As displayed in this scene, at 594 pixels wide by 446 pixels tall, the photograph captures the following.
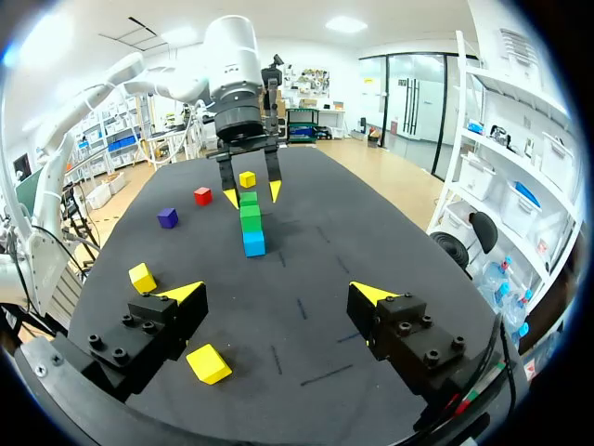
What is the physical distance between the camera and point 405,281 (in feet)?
0.791

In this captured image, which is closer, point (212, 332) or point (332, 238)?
point (212, 332)

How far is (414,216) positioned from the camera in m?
1.728

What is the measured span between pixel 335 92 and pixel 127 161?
17.780ft

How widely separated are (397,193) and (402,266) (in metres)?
2.263

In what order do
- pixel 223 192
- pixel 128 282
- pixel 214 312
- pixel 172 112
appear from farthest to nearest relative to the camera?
pixel 172 112
pixel 223 192
pixel 128 282
pixel 214 312

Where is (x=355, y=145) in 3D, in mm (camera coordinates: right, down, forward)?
(1614, -1607, 4027)

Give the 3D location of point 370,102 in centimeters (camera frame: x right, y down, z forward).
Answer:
(218.0, -287.7, 400.4)

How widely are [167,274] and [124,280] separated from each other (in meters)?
0.089

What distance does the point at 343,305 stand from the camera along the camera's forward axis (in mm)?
220

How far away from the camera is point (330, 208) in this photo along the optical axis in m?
0.408

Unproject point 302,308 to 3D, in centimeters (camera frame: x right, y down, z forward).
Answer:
(2.1, 11.2, 21.9)

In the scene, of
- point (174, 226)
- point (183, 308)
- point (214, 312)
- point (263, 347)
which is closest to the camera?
point (183, 308)

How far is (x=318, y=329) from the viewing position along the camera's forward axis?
0.638 ft

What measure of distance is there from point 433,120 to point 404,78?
116.2cm

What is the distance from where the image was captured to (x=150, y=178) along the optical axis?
0.590m

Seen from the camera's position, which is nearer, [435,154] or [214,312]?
[214,312]

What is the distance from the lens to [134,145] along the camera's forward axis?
11.001 feet

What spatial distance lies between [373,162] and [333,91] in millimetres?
2429

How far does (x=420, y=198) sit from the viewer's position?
2051mm

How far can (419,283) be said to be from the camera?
0.761 ft

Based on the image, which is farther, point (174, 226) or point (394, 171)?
point (394, 171)

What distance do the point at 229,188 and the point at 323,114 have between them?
4876 mm
